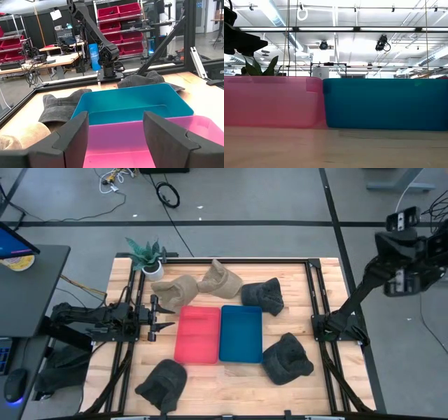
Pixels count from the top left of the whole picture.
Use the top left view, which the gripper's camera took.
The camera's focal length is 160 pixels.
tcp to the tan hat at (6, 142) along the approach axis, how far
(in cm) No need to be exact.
20 centimetres
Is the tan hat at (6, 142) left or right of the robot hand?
Left
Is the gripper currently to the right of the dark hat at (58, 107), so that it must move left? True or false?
True
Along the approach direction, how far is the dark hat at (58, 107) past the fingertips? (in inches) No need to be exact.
14 inches
